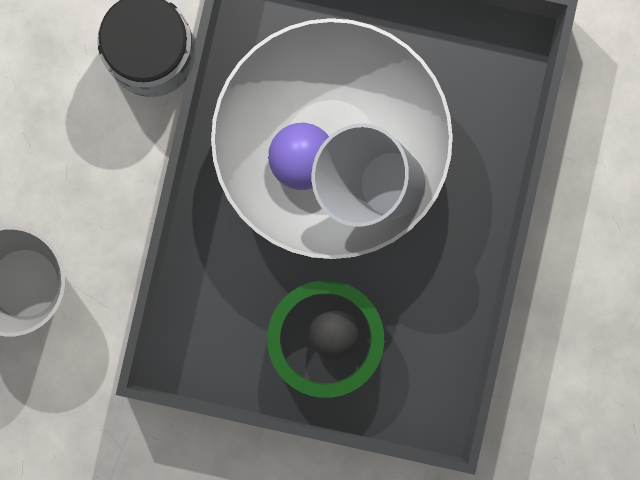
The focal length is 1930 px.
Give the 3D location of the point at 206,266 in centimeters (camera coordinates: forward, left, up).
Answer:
(164.8, 9.7, -2.3)

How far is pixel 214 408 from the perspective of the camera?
61.84 inches

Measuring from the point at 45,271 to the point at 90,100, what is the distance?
0.152 metres

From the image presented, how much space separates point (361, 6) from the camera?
165.9cm

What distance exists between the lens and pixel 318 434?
1570mm

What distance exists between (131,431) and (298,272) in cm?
19.7

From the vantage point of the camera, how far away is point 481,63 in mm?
1657

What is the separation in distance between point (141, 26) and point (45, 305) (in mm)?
259

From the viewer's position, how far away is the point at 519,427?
1646mm

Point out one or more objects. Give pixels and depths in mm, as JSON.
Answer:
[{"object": "jar", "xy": [146, 46], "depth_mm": 1565}, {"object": "bowl", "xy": [329, 97], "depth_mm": 1650}]

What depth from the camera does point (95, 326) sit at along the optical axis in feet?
5.408

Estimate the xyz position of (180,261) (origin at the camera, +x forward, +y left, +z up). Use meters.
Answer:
(1.648, 0.119, -0.018)

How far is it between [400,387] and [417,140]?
21.1 cm

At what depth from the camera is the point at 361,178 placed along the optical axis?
1616 millimetres

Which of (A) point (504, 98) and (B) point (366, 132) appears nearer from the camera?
(B) point (366, 132)

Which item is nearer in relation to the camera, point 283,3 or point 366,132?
point 366,132

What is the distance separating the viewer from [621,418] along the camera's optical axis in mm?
1646
